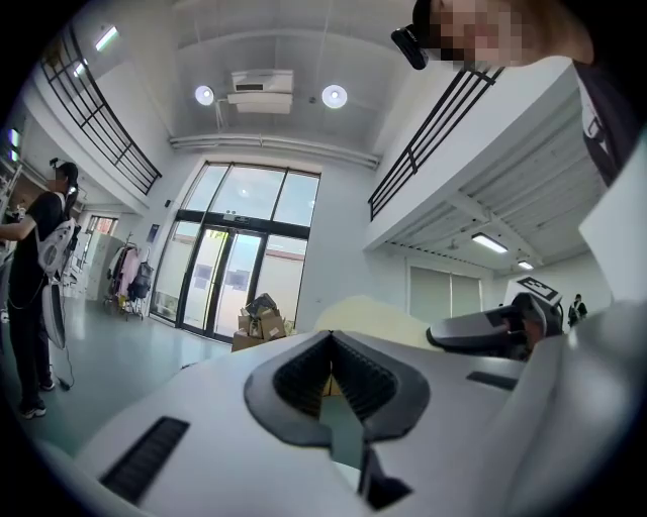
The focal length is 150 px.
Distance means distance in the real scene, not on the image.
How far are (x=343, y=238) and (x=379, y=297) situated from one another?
145.6 centimetres

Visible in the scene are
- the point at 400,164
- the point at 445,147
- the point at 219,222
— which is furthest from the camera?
the point at 219,222

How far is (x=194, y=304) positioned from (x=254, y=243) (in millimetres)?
1860

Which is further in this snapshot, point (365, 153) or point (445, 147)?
point (365, 153)

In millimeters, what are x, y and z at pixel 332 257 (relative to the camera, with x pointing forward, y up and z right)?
(3094, -9, 127)

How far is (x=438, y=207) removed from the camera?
1.833 meters

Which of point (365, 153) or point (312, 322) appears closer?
point (312, 322)

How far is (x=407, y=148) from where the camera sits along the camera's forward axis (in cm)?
204.3

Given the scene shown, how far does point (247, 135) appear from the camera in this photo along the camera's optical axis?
301.7cm

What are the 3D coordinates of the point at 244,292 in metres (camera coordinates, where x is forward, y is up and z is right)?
(2.869, -0.711, -1.664)

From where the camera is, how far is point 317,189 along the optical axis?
350.2 centimetres

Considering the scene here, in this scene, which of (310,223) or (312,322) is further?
(310,223)

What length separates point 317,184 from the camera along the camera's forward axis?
12.371 ft

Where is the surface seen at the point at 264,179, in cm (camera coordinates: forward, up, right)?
(363.4, 207.8, -162.4)

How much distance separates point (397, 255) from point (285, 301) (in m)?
2.667

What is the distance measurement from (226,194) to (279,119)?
2537 millimetres

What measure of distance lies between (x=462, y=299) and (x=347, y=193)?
4455mm

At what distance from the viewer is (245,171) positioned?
3.614m

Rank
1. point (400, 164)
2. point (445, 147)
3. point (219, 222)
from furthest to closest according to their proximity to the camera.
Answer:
point (219, 222), point (400, 164), point (445, 147)

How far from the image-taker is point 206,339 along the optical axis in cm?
235.4

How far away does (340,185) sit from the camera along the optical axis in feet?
11.748

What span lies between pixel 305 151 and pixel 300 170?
1.655ft

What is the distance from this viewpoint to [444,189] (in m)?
1.290
